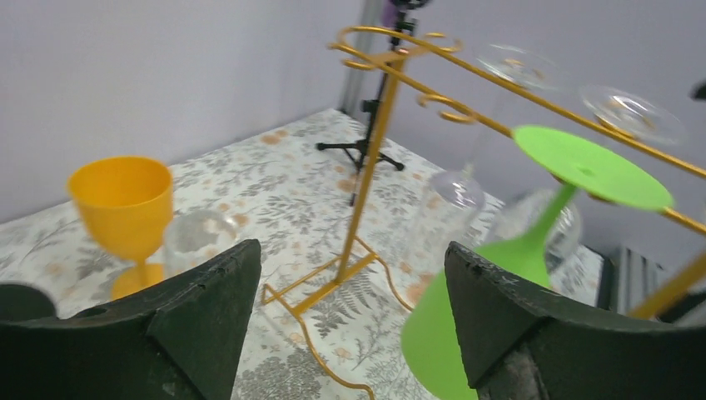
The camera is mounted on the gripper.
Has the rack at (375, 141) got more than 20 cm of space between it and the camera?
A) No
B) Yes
B
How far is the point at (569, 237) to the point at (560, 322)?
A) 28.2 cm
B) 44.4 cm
A
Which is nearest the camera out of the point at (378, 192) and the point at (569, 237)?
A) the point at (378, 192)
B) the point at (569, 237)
B
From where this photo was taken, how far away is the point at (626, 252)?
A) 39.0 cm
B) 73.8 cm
B
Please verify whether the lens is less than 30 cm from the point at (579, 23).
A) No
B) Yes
A
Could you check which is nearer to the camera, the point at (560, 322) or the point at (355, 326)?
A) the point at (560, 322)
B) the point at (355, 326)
A
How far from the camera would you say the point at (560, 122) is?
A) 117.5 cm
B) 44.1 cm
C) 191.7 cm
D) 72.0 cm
D
